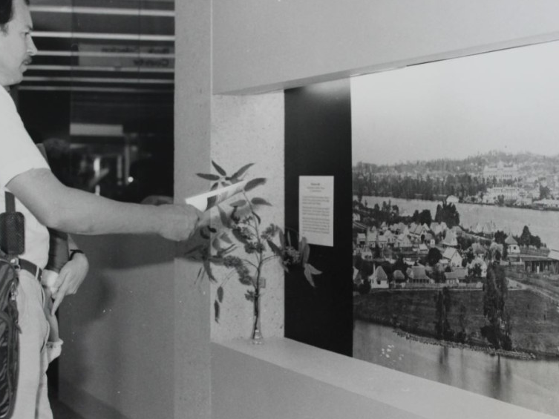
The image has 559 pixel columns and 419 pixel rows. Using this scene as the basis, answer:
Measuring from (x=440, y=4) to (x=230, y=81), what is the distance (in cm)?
122

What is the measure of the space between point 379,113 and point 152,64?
2.36 meters

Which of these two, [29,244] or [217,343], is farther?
[217,343]

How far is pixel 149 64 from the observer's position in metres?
5.03

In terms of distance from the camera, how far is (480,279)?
256 centimetres

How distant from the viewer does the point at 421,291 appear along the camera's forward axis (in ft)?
9.19

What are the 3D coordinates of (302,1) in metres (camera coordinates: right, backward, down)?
(0.08, -2.89, -0.69)

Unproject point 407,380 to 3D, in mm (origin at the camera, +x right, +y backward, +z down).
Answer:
(403, -2782, 541)

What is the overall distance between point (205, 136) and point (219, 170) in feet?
0.85

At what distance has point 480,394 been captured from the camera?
2556 mm

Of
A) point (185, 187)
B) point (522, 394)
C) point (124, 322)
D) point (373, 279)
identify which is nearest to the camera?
point (522, 394)

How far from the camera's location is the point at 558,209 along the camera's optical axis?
228cm

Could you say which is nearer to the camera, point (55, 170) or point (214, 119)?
point (214, 119)

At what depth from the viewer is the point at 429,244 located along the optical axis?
2.76m

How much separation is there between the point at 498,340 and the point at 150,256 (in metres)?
2.57

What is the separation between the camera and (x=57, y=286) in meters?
2.26

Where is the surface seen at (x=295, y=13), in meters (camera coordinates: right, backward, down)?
(0.05, -2.93, -0.66)

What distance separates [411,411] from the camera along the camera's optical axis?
2428 mm

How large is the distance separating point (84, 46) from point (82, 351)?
7.17 feet

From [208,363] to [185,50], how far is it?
4.35 ft

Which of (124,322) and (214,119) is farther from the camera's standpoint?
(124,322)

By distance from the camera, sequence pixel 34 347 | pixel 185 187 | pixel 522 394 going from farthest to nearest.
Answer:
pixel 185 187
pixel 522 394
pixel 34 347

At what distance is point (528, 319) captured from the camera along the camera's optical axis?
239 cm
